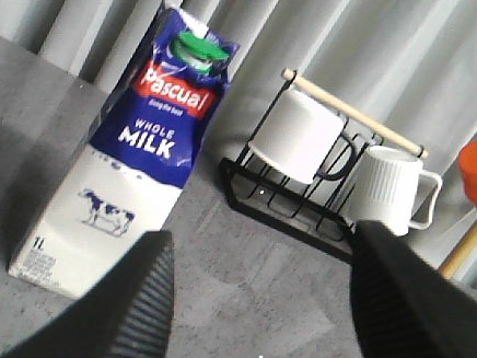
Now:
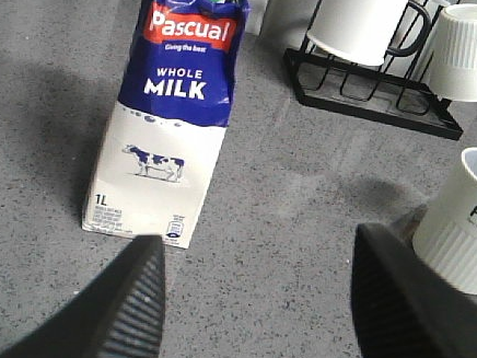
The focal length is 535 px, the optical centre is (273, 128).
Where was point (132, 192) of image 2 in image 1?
[74, 239]
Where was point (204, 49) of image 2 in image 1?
[180, 113]
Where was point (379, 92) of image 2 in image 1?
[300, 215]
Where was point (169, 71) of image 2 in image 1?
[146, 125]
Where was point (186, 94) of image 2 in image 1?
[155, 150]
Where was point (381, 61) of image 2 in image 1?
[310, 181]
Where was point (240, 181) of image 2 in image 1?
hidden
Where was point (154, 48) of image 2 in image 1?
[139, 101]
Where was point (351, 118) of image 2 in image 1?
[274, 231]
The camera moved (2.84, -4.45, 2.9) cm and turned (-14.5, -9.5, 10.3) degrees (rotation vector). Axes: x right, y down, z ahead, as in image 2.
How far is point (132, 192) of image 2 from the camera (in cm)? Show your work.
Same point in image 1: (74, 239)
Lens distortion: small
Corrected for the turn = (74, 239) rotated by (14.5, 9.5, -10.3) degrees = (183, 124)
Shift in y = 124 - 192 = -68 px
Pixels from centre = 124 - 128 = -4 px
Depth = (focal length * move down - pixels from centre * move ahead) / shift = (535 * (-4.45) - (-4) * 2.9) / (-68) = (-2380.75 - (-11.6)) / (-68) = -2369.15 / (-68) = 34.8 cm
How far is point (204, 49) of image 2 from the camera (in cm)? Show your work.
Same point in image 1: (180, 113)
Lens distortion: small
Corrected for the turn = (180, 113) rotated by (14.5, 9.5, -10.3) degrees = (254, -15)
Shift in y = -15 - 49 = -64 px
Pixels from centre = -15 - 128 = -143 px
Depth = (focal length * move down - pixels from centre * move ahead) / shift = (535 * (-4.45) - (-143) * 2.9) / (-64) = (-2380.75 - (-414.7)) / (-64) = -1966.05 / (-64) = 30.7 cm
